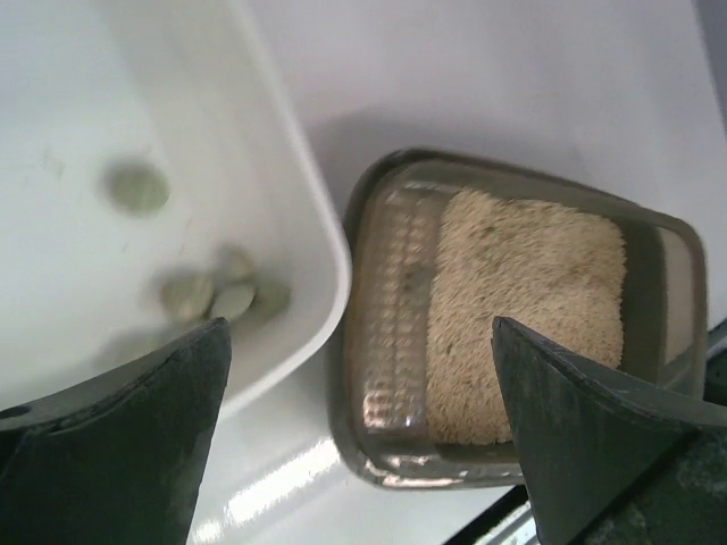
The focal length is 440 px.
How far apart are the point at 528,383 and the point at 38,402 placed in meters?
0.111

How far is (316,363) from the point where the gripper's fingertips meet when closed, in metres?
0.227

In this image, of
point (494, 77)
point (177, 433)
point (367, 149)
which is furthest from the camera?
point (494, 77)

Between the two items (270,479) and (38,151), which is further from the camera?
(270,479)

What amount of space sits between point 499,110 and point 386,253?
233mm

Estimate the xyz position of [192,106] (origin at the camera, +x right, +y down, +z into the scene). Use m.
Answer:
(-0.130, -0.124, 0.326)

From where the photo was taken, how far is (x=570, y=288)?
444 millimetres

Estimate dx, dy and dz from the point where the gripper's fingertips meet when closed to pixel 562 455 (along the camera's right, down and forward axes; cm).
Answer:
(4.5, 2.2, -5.3)

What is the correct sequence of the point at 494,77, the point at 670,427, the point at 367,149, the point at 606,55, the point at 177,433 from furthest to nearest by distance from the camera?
1. the point at 606,55
2. the point at 494,77
3. the point at 367,149
4. the point at 177,433
5. the point at 670,427

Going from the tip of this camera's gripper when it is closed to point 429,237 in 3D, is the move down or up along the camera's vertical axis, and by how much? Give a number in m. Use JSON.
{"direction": "up", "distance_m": 0.045}

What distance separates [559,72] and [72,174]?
0.473 m

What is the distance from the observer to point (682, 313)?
1.333 feet

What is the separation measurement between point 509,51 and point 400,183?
9.88 inches

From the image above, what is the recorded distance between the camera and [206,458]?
128mm

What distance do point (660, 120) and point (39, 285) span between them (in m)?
0.667

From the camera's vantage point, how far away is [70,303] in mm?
296

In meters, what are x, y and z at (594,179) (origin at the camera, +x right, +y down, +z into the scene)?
(0.259, -0.106, 0.499)

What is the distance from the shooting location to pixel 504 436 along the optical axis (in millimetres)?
416

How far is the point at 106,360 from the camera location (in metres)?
0.304

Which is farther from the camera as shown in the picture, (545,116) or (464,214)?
(545,116)

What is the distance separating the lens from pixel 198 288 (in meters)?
0.310

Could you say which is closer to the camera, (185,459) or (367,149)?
(185,459)

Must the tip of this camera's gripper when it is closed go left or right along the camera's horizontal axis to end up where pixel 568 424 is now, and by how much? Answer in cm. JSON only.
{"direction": "right", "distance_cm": 4.5}

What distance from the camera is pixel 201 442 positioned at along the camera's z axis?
0.405 feet

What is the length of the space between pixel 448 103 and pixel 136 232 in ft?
0.969

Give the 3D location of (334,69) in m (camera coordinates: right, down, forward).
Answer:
(-0.028, -0.173, 0.375)

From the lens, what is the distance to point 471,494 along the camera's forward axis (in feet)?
1.399
